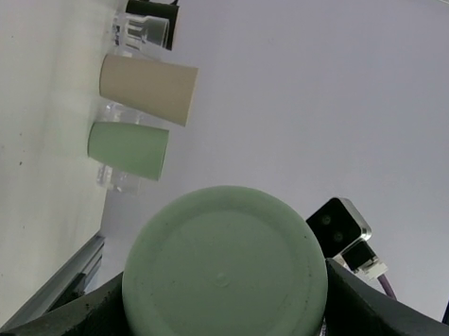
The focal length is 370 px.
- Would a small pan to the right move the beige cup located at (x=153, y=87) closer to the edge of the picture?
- Yes.
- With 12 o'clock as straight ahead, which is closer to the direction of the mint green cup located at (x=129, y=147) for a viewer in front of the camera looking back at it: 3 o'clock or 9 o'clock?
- 3 o'clock.
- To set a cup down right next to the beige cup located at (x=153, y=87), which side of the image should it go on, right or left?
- Left.
